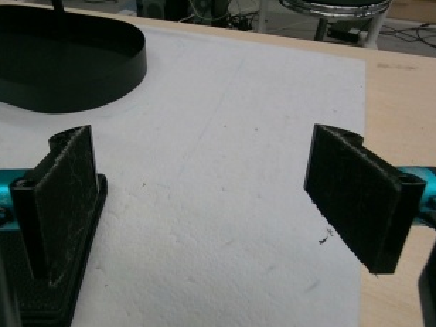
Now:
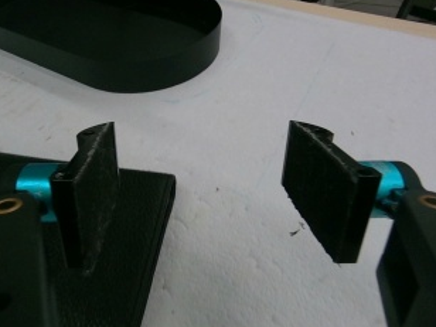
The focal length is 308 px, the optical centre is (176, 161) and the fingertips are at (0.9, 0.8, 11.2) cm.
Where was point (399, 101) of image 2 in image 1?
[293, 102]
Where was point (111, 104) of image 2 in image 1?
[50, 123]
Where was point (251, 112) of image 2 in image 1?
[173, 120]
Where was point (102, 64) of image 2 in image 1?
[39, 88]
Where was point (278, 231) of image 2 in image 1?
[195, 212]
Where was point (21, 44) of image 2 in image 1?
out of view
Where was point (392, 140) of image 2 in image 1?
[286, 133]
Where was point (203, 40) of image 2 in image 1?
[130, 62]
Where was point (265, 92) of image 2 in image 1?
[186, 103]
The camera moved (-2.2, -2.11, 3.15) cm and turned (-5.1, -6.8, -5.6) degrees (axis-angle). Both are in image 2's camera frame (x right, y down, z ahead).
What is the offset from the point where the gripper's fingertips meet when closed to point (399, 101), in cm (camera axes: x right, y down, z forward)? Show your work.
Same point in image 1: (293, 102)
Lens distortion: small
Corrected for the turn = (293, 102) rotated by (5.1, 6.8, 5.6) degrees = (347, 83)
Shift in x = 347 - 399 = -52 px
Pixels from centre = 347 - 176 = 171 px
Depth = (focal length * move right - pixels from centre * move ahead) / shift = (308 * (-2.2) - 171 * 3.15) / (-52) = (-677.6 - 538.65) / (-52) = -1216.25 / (-52) = 23.4 cm
Right of the camera ≈ 17.2 cm
Down from the camera ≈ -4.7 cm
Offset = (right, down, depth) - fingertips = (17.2, -4.7, 23.4) - (0.9, 0.8, 11.2) = (16.3, -5.5, 12.2) cm
Is that point where the fingertips would close? no
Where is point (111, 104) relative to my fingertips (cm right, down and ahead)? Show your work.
Same point in image 1: (50, 123)
Lens distortion: small
Corrected for the turn = (50, 123) rotated by (5.1, 6.8, 5.6) degrees = (95, 87)
Shift in y = 87 - 104 = -17 px
Pixels from centre = 87 - 161 = -74 px
Depth = (focal length * move down - pixels from centre * move ahead) / shift = (308 * (-2.11) - (-74) * 3.15) / (-17) = (-649.88 - (-233.1)) / (-17) = -416.78 / (-17) = 24.5 cm
Right of the camera = (x - centre x) * depth / focal length = (111 - 176) * 24.5 / 308 = -5.2 cm
Down from the camera = (y - centre y) * depth / focal length = (104 - 161) * 24.5 / 308 = -4.5 cm
Offset = (right, down, depth) - fingertips = (-5.2, -4.5, 24.5) - (0.9, 0.8, 11.2) = (-6.1, -5.3, 13.3) cm
Is that point where the fingertips would close? no
